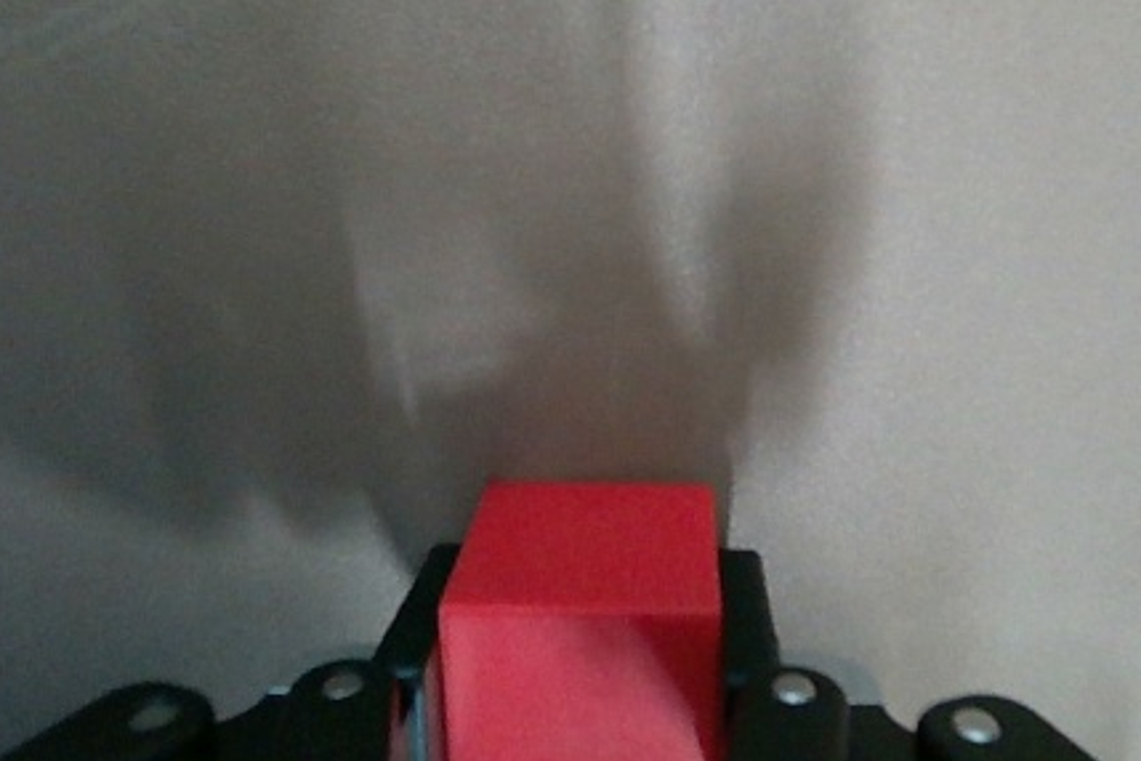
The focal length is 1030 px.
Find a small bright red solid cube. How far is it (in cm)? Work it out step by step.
Position in the image: (583, 597)
Edges: (442, 662), (719, 662)
Apparent span = 719 - 442 = 277 px
True span ~ 3.6 cm
Depth = focal length * true span / apparent span = 1030 * 3.6 / 277 = 13.4 cm
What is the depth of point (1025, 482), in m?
0.18
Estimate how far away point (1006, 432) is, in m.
0.17
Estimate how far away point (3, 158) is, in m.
0.14
